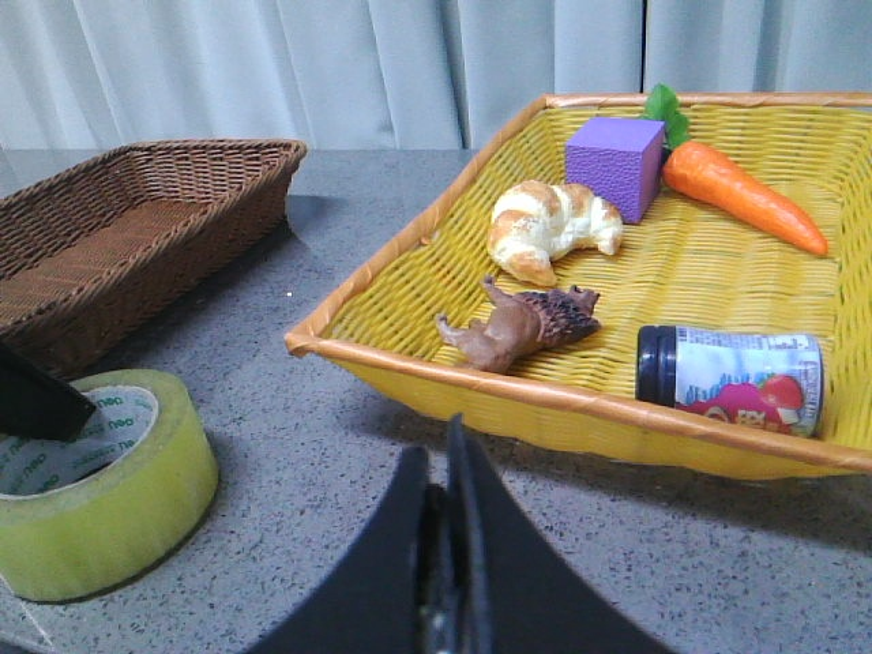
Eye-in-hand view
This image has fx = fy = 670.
How long is the carrot physically (inches)? Digits only.
4.9

Based on this photo, what's the distance between the purple cube seen at column 616, row 164 and the carrot seen at column 743, row 198 (inches)? Digits only.
3.6

For my depth test, please say which of the jar and the croissant is the farther object.
croissant

Checking: how far is the purple cube from my camera right now (inches)? Digits only.
19.5

Which is the more distant of the tape and the toy animal?
toy animal

I need the actual distance from the toy animal seen at column 518, row 329 to the tape seen at column 111, row 506, not the on-screen one. [inches] Digits only.
8.7

